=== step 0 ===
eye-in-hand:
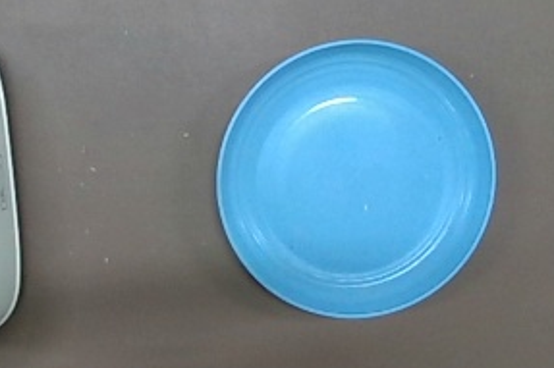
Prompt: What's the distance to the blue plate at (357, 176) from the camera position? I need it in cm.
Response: ~54.7 centimetres

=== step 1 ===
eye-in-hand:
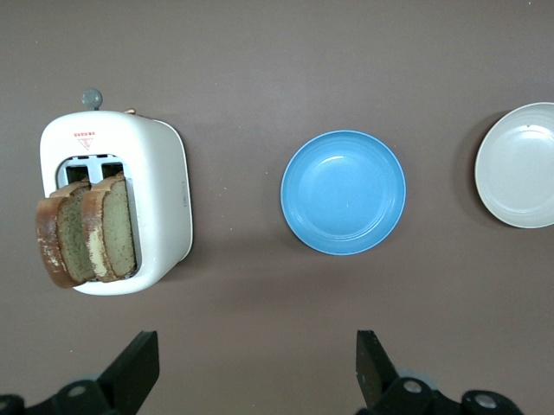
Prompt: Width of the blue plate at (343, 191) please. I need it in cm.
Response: ~20.0 centimetres

